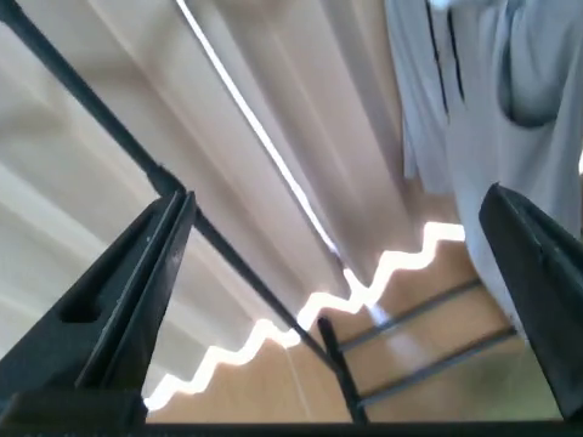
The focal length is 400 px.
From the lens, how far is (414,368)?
1.070 metres

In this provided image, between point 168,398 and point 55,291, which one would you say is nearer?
point 55,291

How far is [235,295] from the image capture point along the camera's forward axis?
3.924 feet

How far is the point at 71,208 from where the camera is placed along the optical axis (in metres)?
0.753

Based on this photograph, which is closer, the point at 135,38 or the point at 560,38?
the point at 560,38

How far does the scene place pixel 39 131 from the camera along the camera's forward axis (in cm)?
67.1

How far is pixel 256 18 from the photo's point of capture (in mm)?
667

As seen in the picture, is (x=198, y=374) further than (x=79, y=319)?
Yes

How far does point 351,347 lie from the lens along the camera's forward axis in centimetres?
117.5

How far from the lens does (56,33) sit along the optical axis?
22.43 inches

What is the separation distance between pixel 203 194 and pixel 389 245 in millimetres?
593

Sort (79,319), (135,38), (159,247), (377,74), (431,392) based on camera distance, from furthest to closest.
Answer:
(431,392) > (377,74) > (135,38) > (159,247) > (79,319)

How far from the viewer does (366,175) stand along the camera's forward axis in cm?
95.0

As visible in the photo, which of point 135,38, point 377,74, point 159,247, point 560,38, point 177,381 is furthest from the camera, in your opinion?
point 177,381

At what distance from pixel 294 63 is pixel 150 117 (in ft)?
0.924

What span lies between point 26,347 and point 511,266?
150 mm

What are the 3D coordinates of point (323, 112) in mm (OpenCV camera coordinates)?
(71, -222, 823)

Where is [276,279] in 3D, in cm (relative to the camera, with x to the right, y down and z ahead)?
(-3.8, 17.8, 116.0)

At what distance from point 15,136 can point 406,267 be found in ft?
3.448

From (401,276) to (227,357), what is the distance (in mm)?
636

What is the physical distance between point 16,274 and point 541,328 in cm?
97.7

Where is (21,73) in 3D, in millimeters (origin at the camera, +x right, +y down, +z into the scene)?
(-408, -221, 615)

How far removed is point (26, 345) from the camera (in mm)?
100
